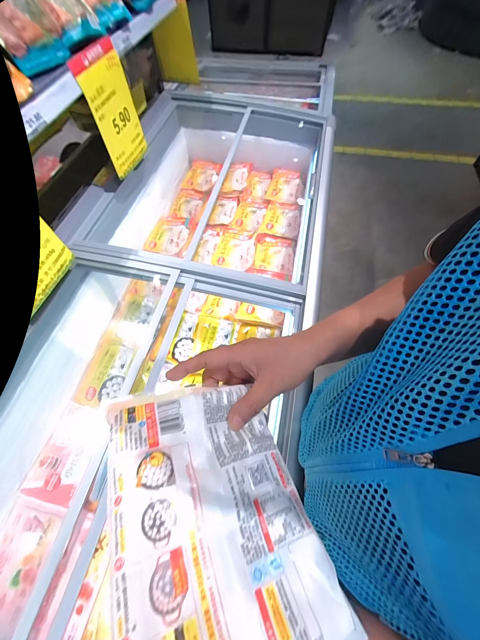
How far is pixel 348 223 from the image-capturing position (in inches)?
72.16

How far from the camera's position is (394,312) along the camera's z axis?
31.4 cm

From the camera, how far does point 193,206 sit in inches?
48.54

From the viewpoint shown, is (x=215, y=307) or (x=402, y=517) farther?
(x=215, y=307)

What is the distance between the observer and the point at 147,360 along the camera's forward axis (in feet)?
2.965

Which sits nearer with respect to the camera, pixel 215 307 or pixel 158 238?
pixel 215 307

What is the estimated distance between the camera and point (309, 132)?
1.167 metres

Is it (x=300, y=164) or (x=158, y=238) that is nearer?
(x=158, y=238)

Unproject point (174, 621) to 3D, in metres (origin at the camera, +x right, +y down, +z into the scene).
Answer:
(-0.041, 0.191, 0.161)

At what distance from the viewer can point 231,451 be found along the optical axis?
24.2 cm

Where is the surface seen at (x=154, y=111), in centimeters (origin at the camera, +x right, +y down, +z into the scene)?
(-38.6, -93.9, 113.8)

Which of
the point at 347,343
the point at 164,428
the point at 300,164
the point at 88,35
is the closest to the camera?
the point at 164,428

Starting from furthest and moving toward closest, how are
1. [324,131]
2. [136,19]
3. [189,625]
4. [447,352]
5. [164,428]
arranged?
1. [324,131]
2. [136,19]
3. [164,428]
4. [447,352]
5. [189,625]

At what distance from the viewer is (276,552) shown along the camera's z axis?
20.1 centimetres

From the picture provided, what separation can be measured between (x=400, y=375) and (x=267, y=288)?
0.494 meters

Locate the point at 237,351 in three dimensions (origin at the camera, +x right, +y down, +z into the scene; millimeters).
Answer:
(-2, 35, 282)

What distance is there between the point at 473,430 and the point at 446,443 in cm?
2.2

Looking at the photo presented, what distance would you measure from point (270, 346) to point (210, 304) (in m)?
0.749

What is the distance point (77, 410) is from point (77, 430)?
6.2 centimetres

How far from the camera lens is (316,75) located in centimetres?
152.0

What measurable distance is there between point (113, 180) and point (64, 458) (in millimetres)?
925

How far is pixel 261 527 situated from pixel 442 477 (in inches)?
5.63

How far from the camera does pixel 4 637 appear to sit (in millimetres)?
599
